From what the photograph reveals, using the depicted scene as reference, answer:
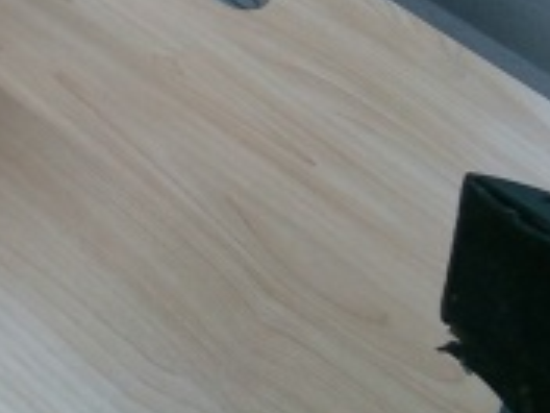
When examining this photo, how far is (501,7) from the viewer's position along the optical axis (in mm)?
1743

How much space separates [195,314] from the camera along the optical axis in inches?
12.44

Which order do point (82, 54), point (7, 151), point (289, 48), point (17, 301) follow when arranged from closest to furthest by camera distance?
point (17, 301)
point (7, 151)
point (82, 54)
point (289, 48)

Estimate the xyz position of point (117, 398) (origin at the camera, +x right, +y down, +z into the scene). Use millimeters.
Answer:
(-66, 80, 280)

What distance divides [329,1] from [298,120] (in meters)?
0.12

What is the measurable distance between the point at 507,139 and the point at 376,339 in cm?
19.4

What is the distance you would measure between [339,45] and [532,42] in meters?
1.37

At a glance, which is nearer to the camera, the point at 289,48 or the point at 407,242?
the point at 407,242

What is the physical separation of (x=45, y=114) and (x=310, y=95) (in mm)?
167

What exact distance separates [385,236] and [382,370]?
0.08 meters

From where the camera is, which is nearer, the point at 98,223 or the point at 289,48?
the point at 98,223

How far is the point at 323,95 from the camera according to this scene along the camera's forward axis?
1.423 feet

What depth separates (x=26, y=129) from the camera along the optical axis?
33.1 cm

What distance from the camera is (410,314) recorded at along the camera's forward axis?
36.7 cm

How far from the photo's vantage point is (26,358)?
272 mm

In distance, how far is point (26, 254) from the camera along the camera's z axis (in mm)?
296

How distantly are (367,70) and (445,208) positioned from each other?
4.15 inches

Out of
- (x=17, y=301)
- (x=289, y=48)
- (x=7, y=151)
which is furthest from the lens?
(x=289, y=48)

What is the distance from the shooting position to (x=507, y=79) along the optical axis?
0.52 m

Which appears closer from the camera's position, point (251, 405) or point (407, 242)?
point (251, 405)

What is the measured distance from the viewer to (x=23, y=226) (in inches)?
11.90

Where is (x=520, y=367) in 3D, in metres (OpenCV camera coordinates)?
(0.028, 0.019, 0.090)

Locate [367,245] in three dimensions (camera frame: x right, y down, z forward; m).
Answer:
(0.046, 0.020, 0.381)
